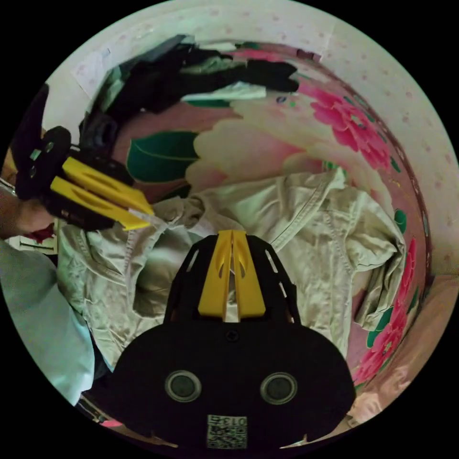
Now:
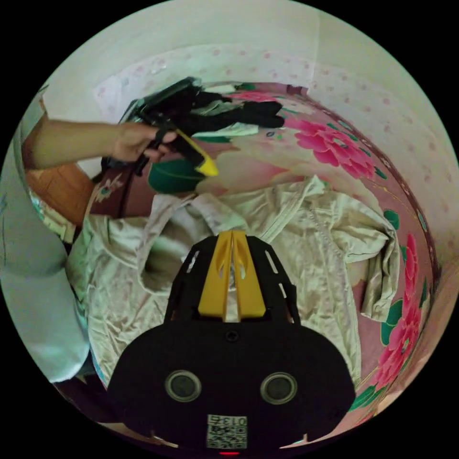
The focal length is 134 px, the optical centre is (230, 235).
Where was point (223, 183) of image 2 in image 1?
[221, 165]
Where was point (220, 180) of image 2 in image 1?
[217, 161]
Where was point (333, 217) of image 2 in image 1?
[351, 222]
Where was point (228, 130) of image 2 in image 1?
[228, 91]
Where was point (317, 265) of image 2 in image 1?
[324, 279]
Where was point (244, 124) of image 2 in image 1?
[248, 84]
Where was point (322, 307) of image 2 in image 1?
[320, 319]
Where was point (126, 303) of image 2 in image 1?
[125, 315]
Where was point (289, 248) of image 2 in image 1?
[298, 260]
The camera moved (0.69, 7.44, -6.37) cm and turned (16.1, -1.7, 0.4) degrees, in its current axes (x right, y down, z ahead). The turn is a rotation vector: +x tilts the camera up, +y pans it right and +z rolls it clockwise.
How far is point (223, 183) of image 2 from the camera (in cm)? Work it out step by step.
Same point in image 1: (221, 165)
Lens distortion: too large to triangulate
Depth ≈ 33.4 cm
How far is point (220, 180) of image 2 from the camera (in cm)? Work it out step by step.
Same point in image 1: (217, 161)
Lens distortion: too large to triangulate
Depth ≈ 33.7 cm
